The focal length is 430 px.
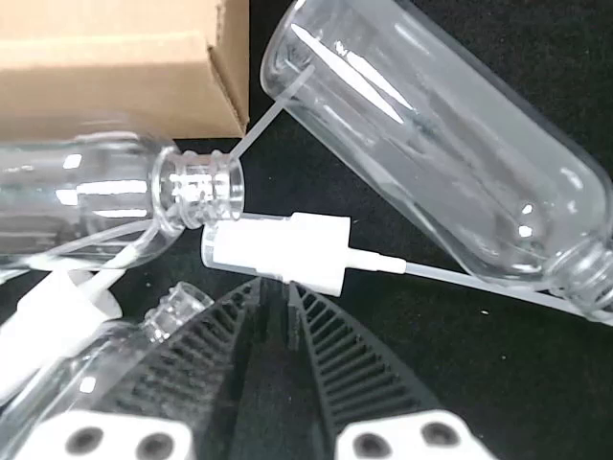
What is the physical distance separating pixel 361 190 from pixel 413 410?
0.101 meters

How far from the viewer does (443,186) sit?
149mm

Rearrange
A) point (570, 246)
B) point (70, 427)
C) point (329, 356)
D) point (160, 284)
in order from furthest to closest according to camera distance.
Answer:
point (160, 284)
point (570, 246)
point (329, 356)
point (70, 427)

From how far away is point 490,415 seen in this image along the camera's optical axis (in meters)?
0.168

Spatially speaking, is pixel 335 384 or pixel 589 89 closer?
pixel 335 384

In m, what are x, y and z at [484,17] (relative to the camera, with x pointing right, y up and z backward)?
(0.074, 0.083, -0.175)

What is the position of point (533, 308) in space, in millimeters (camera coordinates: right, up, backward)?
(91, -32, -169)

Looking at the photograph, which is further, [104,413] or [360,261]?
[360,261]

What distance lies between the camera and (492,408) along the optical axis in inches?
6.61

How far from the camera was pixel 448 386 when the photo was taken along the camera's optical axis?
17.0 centimetres

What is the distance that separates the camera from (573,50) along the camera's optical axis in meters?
0.170

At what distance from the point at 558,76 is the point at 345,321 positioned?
134mm

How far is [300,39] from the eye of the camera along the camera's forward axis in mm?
152

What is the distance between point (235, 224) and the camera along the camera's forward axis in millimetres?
136

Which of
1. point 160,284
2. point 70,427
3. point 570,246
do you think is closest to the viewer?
point 70,427

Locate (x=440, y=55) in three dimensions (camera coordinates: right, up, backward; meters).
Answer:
(0.048, 0.059, -0.151)

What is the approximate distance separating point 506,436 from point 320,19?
0.169 meters

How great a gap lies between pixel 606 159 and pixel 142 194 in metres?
0.169

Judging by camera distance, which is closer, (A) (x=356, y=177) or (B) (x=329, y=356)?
(B) (x=329, y=356)

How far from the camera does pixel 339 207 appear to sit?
0.574 feet

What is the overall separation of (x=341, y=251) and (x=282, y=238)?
19 millimetres

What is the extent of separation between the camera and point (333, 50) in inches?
5.92

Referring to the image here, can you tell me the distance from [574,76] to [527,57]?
19 mm
